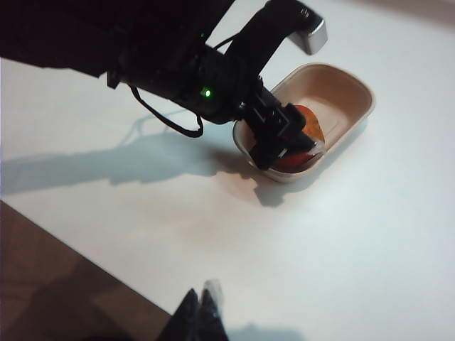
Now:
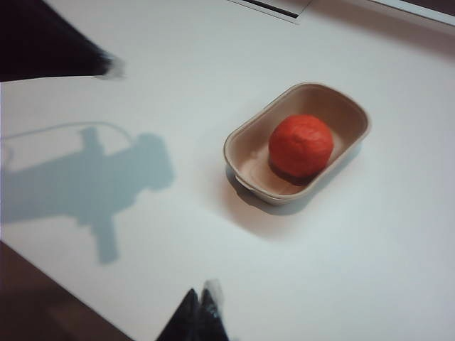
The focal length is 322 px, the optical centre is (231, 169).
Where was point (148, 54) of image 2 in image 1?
hidden
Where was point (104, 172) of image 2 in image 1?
[122, 156]
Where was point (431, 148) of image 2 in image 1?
[436, 123]
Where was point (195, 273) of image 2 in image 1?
[208, 246]
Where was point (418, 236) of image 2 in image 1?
[419, 209]
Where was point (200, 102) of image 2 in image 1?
hidden
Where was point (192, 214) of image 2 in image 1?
[204, 192]
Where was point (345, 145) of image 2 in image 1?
[351, 122]
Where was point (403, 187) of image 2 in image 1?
[407, 163]
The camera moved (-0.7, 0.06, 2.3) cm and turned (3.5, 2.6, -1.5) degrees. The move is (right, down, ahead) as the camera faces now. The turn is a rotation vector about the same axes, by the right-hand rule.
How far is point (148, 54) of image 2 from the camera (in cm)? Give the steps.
In image 1: hidden, so can't triangulate
Depth by eye ≈ 53.2 cm
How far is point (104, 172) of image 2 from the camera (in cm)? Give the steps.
In image 1: (122, 156)
Lens distortion: small
Without the rotation = (122, 156) rotated by (-3.5, -2.6, 1.5) degrees = (106, 173)
Shift in x = 106 − 104 = 2 px, too small to triangulate
Depth by eye ≈ 40.0 cm
